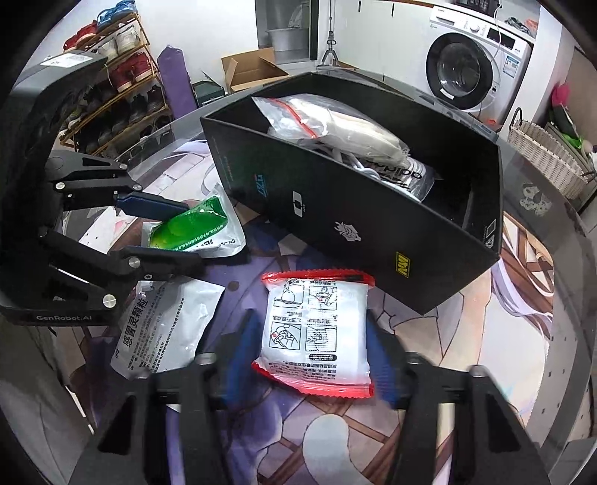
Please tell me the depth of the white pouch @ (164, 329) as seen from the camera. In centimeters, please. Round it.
12 centimeters
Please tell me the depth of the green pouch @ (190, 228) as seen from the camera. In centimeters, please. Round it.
15 centimeters
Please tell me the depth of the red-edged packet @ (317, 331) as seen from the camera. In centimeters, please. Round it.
10 centimeters
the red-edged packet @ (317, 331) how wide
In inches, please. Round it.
2 inches
